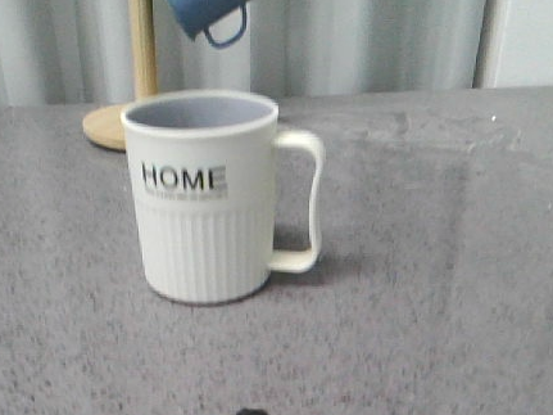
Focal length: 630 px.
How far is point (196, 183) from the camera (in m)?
0.317
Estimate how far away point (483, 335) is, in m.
0.324
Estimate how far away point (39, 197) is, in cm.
49.8
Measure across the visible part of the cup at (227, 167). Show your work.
Actual span ≈ 12.1 cm
Endpoints: (217, 90), (244, 294)
Span in pixels = √((244 − 217)² + (294 − 90)²) = 206 px
